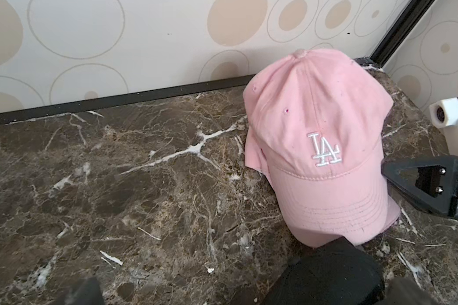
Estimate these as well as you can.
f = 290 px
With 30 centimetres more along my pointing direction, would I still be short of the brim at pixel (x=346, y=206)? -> nope
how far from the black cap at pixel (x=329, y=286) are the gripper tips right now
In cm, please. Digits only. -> 21.4
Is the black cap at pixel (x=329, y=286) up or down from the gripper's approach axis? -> down
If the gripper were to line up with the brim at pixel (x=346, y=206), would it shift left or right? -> right
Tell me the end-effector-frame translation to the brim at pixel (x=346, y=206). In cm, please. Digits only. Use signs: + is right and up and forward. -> (11.7, -13.6, 19.3)
